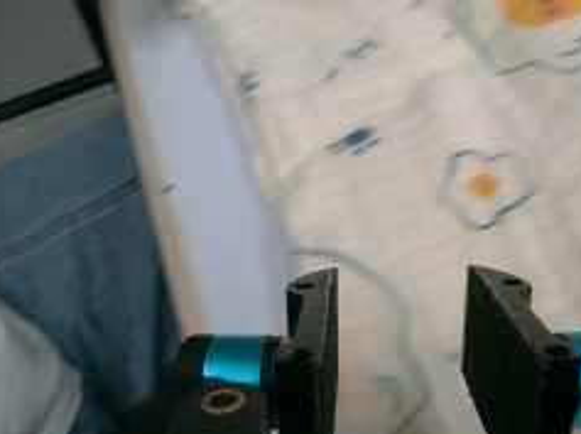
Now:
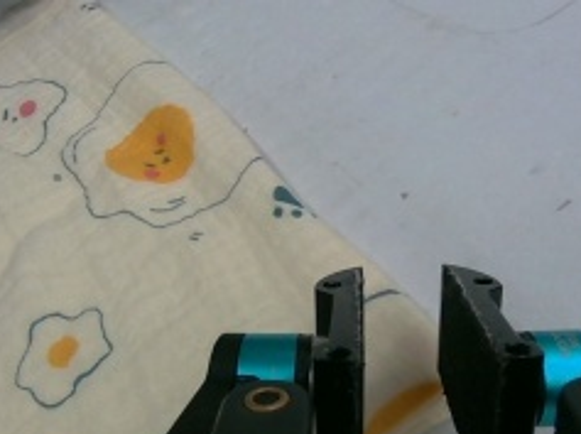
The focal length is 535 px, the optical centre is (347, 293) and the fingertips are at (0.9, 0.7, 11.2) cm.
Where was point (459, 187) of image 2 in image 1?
out of view
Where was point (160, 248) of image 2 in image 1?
[572, 94]
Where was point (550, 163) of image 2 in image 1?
out of view
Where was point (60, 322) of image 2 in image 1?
[478, 160]
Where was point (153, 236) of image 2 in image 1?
[562, 83]
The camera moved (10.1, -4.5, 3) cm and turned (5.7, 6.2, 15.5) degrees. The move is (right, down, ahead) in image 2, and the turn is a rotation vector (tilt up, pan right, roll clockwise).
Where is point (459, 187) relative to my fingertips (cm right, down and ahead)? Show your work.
Match in image 1: out of view, so can't triangulate
Depth ≈ 15.4 cm
Right of the camera = (x - centre x) × depth / focal length = (459 - 347) × 15.4 / 535 = 3.2 cm
Down from the camera = (y - centre y) × depth / focal length = (187 - 293) × 15.4 / 535 = -3.1 cm
From the fingertips = (right, down, depth) - fingertips = (3.2, -3.1, 15.4) - (0.9, 0.7, 11.2) = (2.3, -3.8, 4.2) cm
Would closing now pinch that exact spot? no
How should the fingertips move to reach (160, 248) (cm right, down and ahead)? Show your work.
Match in image 1: (572, 94)
Lens distortion: small
Corrected for the turn = (572, 94) rotated by (-5.7, -6.2, -15.5) degrees = (451, 116)
Parallax in x = 451 - 160 = 291 px
Pixels from centre = 451 - 347 = 104 px
Depth = (focal length × move right - pixels from centre × move ahead) / parallax = (535 × 10.1 - 104 × 3) / 291 = (5403.5 - 312) / 291 = 5091.5 / 291 = 17.5 cm
Right of the camera = (x - centre x) × depth / focal length = (160 - 347) × 17.5 / 535 = -6.1 cm
Down from the camera = (y - centre y) × depth / focal length = (248 - 293) × 17.5 / 535 = -1.5 cm
From the fingertips = (right, down, depth) - fingertips = (-6.1, -1.5, 17.5) - (0.9, 0.7, 11.2) = (-7.0, -2.2, 6.3) cm
Would closing now pinch that exact spot? no
